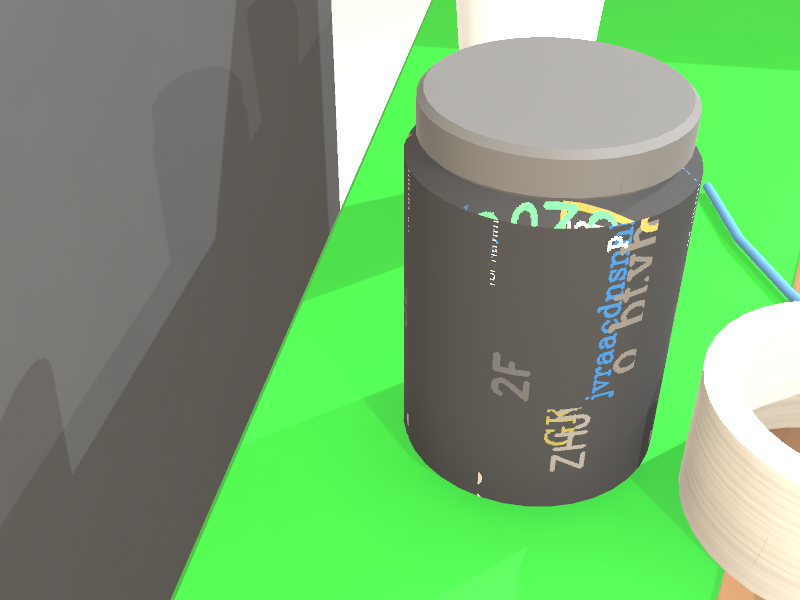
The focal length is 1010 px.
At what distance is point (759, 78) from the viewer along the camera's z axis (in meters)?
0.608

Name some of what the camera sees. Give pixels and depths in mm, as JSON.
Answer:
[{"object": "jar", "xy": [543, 262], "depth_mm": 268}]

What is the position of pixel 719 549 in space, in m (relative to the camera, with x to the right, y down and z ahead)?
(0.097, 0.076, 0.306)

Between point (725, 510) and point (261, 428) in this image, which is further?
point (261, 428)

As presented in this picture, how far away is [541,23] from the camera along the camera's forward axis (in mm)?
411

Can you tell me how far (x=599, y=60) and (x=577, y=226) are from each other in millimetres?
66

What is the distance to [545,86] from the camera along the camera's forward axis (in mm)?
285

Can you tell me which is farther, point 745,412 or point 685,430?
point 685,430

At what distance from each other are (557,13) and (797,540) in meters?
0.229

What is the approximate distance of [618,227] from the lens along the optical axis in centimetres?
26.3

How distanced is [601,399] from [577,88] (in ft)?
0.298

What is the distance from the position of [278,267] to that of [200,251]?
193 millimetres

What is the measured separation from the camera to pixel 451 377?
30.5 cm

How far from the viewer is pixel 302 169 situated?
2.904 feet

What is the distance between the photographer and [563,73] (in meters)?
0.292

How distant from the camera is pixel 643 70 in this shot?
29.4 cm

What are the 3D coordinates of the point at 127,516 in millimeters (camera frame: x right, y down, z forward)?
(-154, 123, 571)
